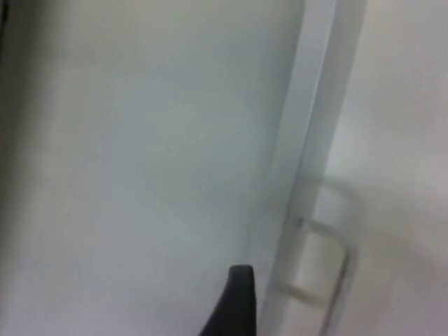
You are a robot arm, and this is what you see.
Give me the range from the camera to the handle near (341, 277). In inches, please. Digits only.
9.1
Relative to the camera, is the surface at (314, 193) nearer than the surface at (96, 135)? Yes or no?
Yes
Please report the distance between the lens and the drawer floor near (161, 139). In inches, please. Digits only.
10.8
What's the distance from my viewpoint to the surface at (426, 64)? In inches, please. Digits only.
8.0
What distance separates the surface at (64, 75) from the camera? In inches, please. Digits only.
12.1
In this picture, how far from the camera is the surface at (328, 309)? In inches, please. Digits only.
9.2
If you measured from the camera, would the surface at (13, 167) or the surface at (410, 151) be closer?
surface at (410, 151)
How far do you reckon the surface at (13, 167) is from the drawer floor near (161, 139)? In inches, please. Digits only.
5.2
